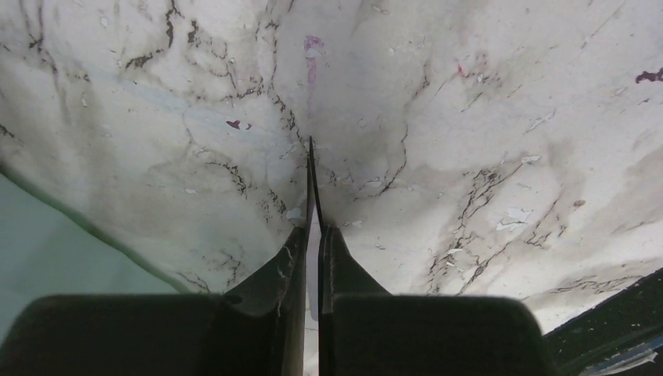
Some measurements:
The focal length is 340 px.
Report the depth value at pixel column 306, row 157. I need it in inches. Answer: 5.0 inches
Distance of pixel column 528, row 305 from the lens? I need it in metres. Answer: 0.188 metres
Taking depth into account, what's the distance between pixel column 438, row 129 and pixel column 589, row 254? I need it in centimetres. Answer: 10.7 centimetres
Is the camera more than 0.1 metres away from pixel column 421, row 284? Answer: Yep
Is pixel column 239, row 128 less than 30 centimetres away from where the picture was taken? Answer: Yep
